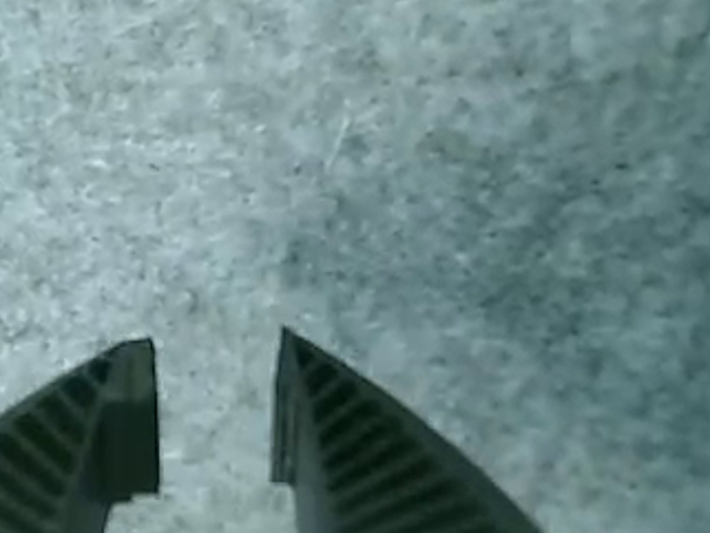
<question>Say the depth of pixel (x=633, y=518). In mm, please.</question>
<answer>Roughly 147 mm.</answer>
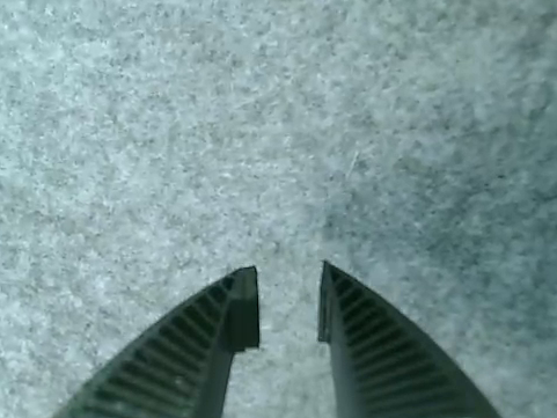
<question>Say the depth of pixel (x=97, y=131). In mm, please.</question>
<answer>Roughly 162 mm.</answer>
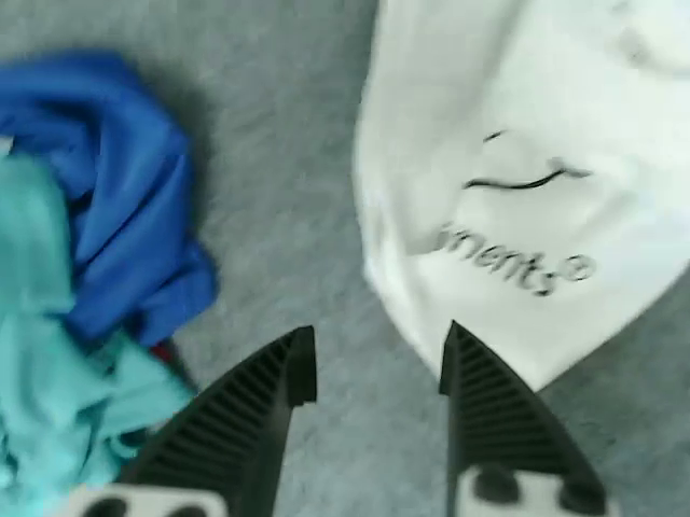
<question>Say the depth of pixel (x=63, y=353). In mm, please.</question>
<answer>Roughly 196 mm.</answer>
